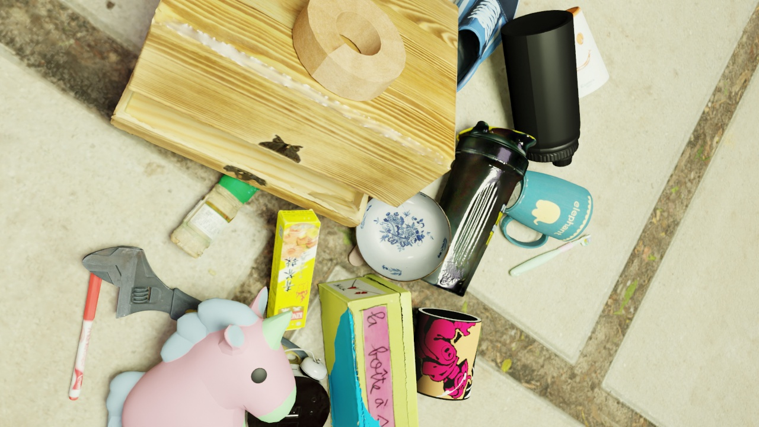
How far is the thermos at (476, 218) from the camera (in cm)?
70.3
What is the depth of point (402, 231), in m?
0.641
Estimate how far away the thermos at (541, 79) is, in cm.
71.6
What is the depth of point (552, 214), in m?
0.716
